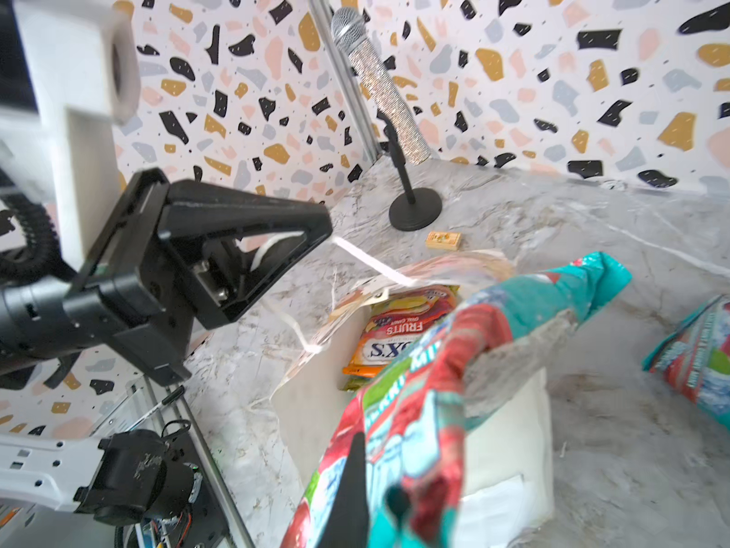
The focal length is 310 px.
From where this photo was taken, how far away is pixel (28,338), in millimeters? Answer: 145
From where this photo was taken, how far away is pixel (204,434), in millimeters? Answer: 517
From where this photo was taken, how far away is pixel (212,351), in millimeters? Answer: 634
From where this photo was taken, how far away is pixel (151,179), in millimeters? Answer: 176
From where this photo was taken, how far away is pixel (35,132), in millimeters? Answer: 104
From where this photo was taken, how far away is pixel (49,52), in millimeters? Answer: 93
